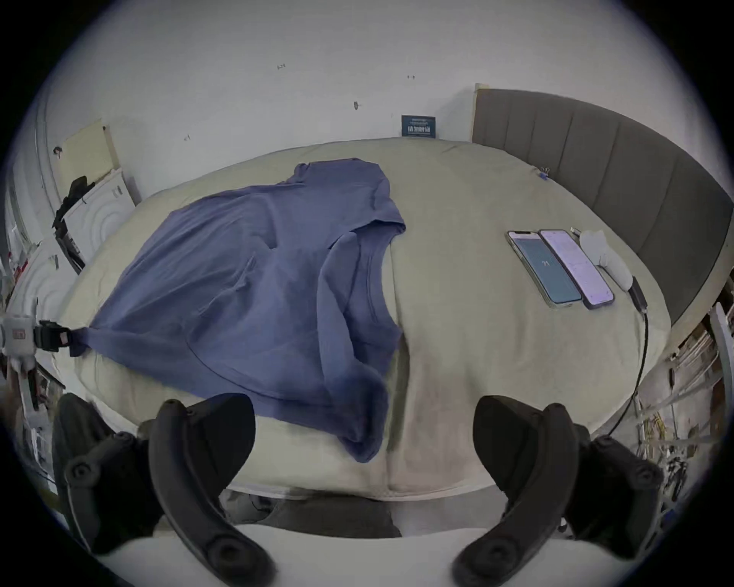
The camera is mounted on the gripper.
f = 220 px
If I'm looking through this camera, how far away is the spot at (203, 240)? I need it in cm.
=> around 30.7 cm
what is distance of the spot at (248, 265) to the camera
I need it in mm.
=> around 252 mm
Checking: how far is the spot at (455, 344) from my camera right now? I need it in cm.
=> around 17.8 cm
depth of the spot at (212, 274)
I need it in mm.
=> around 248 mm
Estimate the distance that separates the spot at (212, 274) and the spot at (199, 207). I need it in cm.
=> around 32.7 cm
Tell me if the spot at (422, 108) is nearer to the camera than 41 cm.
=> no
